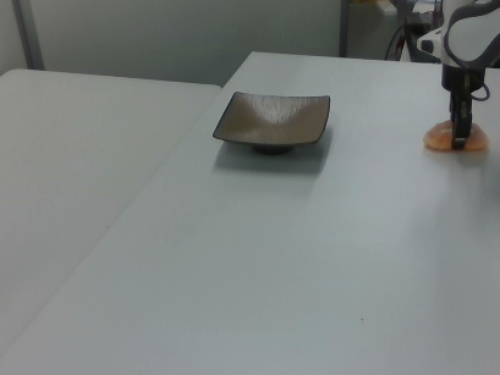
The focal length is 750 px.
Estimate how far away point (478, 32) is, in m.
1.145
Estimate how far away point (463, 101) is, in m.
1.364
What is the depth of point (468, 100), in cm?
135.9
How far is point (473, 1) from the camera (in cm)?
123.5
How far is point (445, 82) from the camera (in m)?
1.363
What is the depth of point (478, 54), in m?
1.164
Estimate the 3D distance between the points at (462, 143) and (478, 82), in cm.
12.9
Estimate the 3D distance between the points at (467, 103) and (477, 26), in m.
0.237
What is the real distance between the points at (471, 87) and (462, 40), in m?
0.194
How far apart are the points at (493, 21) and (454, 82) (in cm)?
22.6
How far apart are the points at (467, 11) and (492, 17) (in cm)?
4.6
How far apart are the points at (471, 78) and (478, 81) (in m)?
0.018
